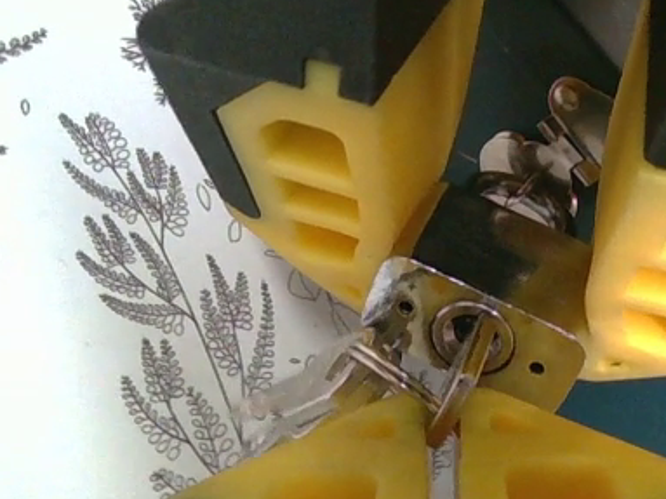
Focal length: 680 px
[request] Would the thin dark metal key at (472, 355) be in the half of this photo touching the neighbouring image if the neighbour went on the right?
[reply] yes
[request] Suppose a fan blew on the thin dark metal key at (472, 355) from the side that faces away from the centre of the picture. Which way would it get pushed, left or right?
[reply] left
